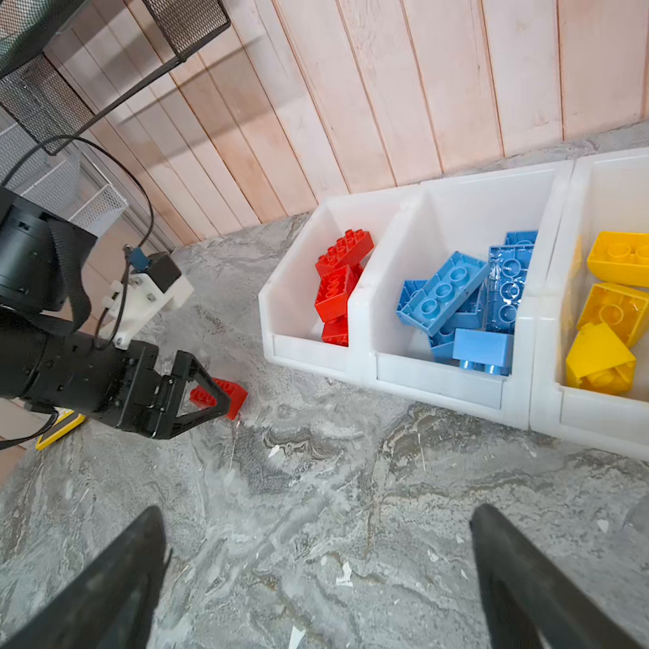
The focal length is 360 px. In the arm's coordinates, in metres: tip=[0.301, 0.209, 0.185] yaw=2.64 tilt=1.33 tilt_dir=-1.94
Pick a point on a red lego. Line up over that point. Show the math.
Red lego: at (355, 244)
Spot straight below the gripper: (465, 635)
Offset right in the picture ≈ -0.013 m
Offset up in the picture ≈ 0.308 m
Picture right, in the arm's axes = (cos(yaw), sin(yaw)) = (cos(2.64), sin(2.64)) = (-0.877, 0.481)
Picture up, in the arm's axes = (-sin(yaw), cos(yaw)) = (-0.481, -0.877)
Move = offset right × picture right + offset up × picture up = -0.013 × (-0.877, 0.481) + 0.308 × (-0.481, -0.877) = (-0.137, -0.276) m
Target = tip + move = (0.301, 0.209) + (-0.137, -0.276) = (0.164, -0.067) m
Distance to move = √((-0.137)² + (-0.276)²) = 0.308 m
Already lined up (within 0.02 m)? 0.308 ≥ 0.02, so no
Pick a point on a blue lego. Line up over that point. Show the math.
Blue lego: at (459, 278)
Spot straight below the gripper: (465, 635)
Offset right in the picture ≈ 0.068 m
Offset up in the picture ≈ 0.186 m
Picture right, in the arm's axes = (cos(yaw), sin(yaw)) = (cos(2.64), sin(2.64)) = (-0.877, 0.481)
Picture up, in the arm's axes = (-sin(yaw), cos(yaw)) = (-0.481, -0.877)
Move = offset right × picture right + offset up × picture up = 0.068 × (-0.877, 0.481) + 0.186 × (-0.481, -0.877) = (-0.149, -0.130) m
Target = tip + move = (0.301, 0.209) + (-0.149, -0.130) = (0.152, 0.079) m
Distance to move = √((-0.149)² + (-0.130)²) = 0.198 m
Already lined up (within 0.02 m)? 0.198 ≥ 0.02, so no
